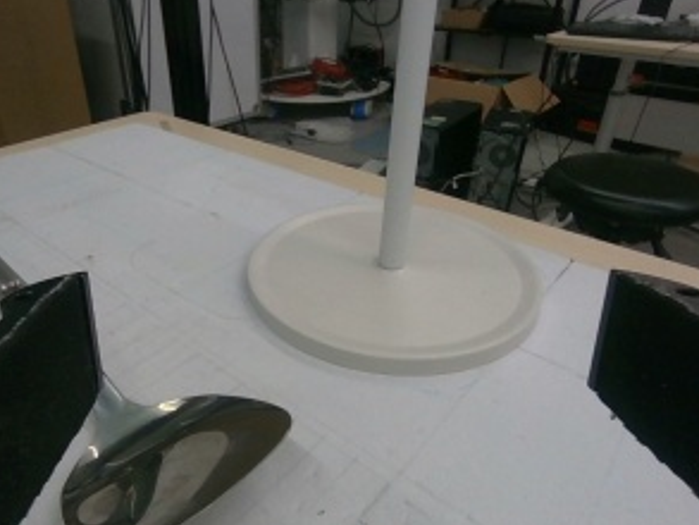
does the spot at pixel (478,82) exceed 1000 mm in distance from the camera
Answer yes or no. Yes
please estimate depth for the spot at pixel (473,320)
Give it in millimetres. Approximately 329 mm
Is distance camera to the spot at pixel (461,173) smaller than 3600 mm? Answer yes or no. Yes
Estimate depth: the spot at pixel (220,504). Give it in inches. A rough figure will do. Approximately 9 in
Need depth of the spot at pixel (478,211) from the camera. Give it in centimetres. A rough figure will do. Approximately 52 cm
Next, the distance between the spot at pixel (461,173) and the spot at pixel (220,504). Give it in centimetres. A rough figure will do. Approximately 176 cm
